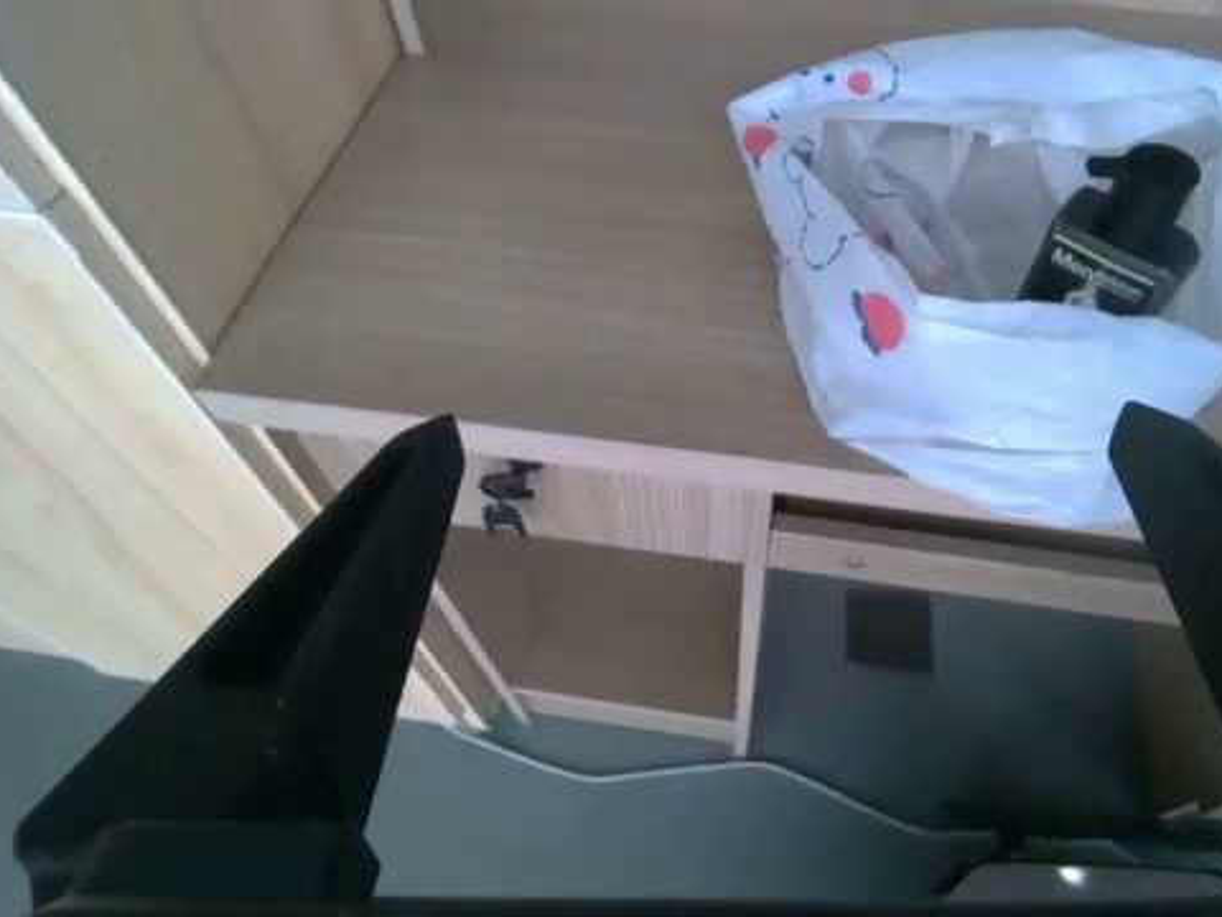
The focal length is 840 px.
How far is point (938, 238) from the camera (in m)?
0.507
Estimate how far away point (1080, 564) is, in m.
0.517
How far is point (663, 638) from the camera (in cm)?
100.0
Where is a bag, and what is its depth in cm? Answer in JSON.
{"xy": [917, 143], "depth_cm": 54.4}
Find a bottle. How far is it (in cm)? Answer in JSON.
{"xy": [1116, 258], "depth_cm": 37.4}
